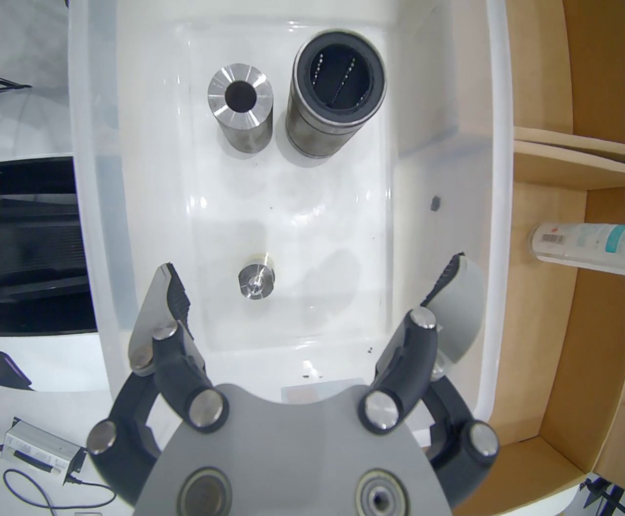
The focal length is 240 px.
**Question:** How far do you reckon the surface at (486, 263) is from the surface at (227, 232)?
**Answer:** 18 cm.

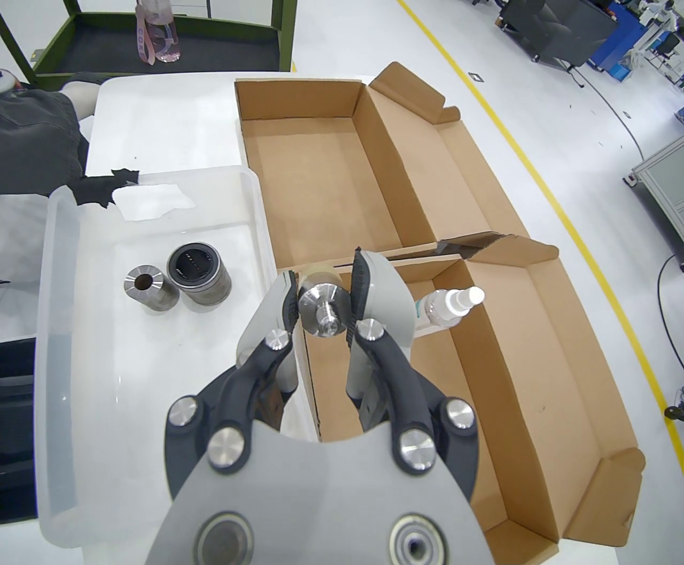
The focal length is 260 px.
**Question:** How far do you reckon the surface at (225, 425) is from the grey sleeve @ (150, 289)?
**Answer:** 25 cm.

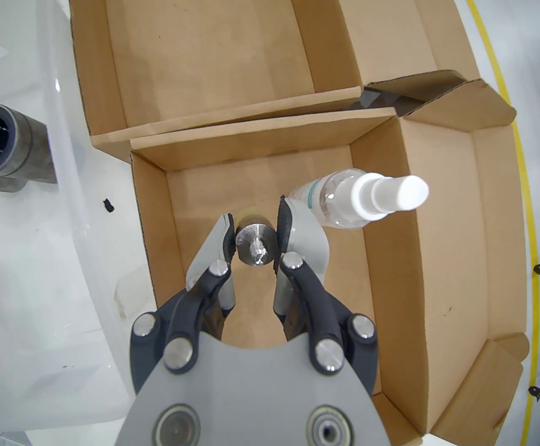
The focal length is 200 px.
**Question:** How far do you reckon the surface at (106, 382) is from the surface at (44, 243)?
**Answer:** 16 cm.

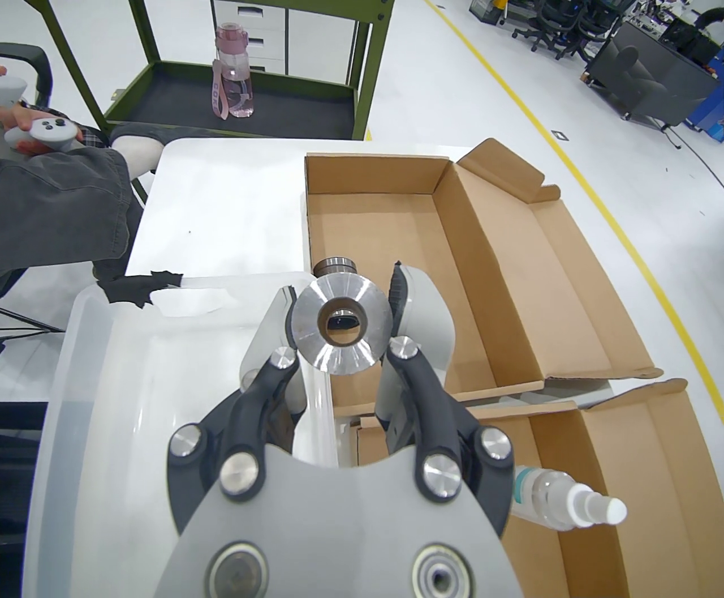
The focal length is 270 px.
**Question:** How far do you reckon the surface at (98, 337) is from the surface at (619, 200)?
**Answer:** 243 cm.

